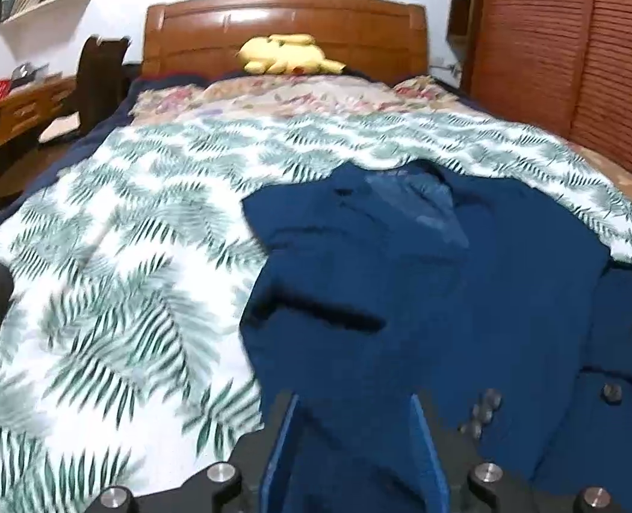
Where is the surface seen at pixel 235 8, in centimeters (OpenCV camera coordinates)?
(-43.7, -125.9, 152.5)

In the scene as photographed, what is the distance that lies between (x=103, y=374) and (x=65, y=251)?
0.225 meters

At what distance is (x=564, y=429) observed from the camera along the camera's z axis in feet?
0.564

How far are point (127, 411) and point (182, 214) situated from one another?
272 mm

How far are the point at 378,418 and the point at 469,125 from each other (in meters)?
0.967

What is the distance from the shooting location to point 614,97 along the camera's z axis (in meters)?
0.758

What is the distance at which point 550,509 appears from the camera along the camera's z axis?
5.5cm

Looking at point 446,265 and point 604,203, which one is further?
point 604,203

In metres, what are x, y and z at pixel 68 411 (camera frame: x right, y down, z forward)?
(-0.174, 0.097, 0.196)

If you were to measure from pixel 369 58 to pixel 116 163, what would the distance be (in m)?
1.473

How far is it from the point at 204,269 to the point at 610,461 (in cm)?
36.3

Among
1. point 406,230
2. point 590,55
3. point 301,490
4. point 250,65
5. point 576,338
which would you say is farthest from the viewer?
point 250,65

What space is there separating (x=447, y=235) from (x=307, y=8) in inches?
67.72

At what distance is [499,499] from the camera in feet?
0.185

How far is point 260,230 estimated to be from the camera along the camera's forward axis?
0.369 metres

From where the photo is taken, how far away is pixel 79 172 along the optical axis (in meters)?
0.664

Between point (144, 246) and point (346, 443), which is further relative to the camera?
point (144, 246)

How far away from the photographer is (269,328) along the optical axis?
25.9 centimetres

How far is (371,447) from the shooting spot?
0.163 m

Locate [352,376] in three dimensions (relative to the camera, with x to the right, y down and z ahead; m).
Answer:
(0.021, 0.071, 0.212)

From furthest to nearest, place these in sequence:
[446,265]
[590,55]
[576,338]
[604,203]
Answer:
[590,55] → [604,203] → [446,265] → [576,338]

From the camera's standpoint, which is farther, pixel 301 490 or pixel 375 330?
pixel 375 330

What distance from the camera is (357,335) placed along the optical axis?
251 millimetres
